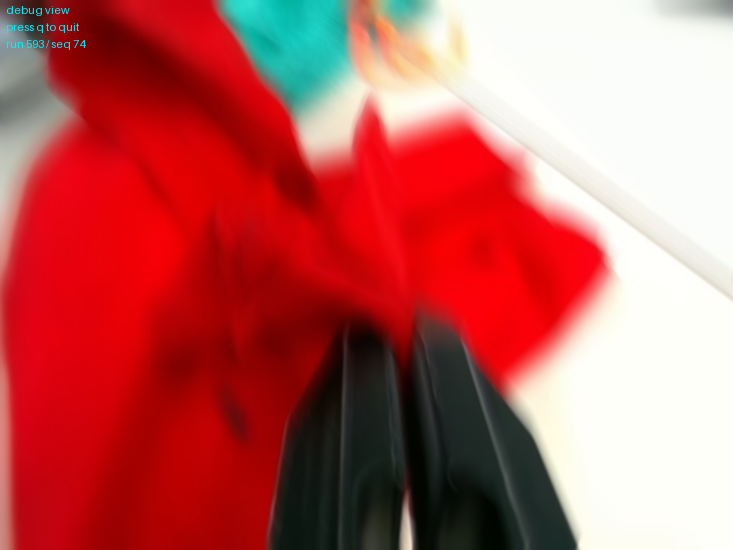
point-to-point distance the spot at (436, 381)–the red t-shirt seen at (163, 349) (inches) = 4.9
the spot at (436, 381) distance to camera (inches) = 2.6
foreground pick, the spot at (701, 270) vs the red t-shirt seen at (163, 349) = red t-shirt seen at (163, 349)
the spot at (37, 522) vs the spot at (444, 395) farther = spot at (37, 522)
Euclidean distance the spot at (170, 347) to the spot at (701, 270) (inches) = 8.8
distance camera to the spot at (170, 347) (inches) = 6.3
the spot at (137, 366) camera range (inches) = 6.2
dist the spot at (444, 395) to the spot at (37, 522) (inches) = 5.8
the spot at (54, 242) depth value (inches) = 7.1
